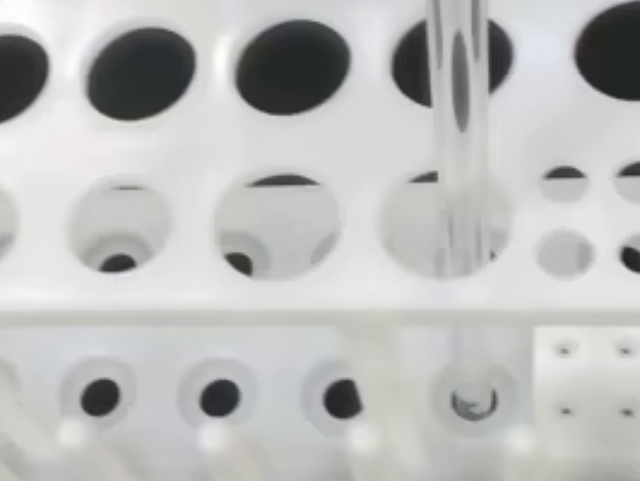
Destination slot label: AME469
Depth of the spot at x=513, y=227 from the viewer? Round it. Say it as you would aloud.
Twenty-four centimetres
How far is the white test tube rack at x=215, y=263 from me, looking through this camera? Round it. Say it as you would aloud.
Twenty-five centimetres
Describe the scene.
A white plastic rack with rows of round holes fills the view. One clear tube stands upright in it, while the other large holes in view look empty. Blurry, pale translucent shapes appear along the bottom edge.
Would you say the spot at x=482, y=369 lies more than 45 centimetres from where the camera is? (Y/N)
N
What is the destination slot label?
AME469
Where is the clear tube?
The clear tube is standing in a hole of the white rack.
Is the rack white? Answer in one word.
Yes
